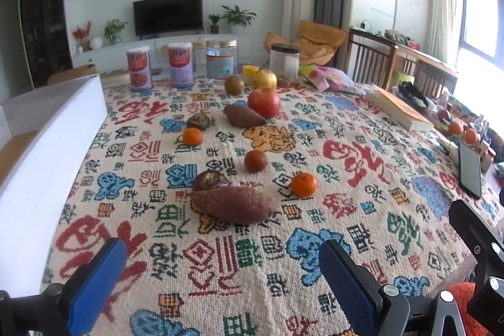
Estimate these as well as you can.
If you kept only the pixel columns with index above width / 2, would the book still be visible?
Answer: yes
If you stuck a marker halfway between the brown sweet potato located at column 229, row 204 and the book, which side of the marker would the book be on, right or left?
Answer: right
Cropping in from just one edge, from which edge, bottom or top, would the book survive longer than the dark round fruit located at column 254, row 161?
Answer: bottom
With only the camera's flash lighting them and equally reflective surfaces, which should I tell someone will look brighter, the book or the dark round fruit located at column 254, row 161?
Answer: the dark round fruit
In a top-to-bottom list of what's in the photo, would the dark round fruit located at column 254, row 161 be placed ahead of the book?
Answer: no
With one ping from a sonar on the camera, would it pick up the echo off the book after the one off the brown sweet potato?
Answer: yes
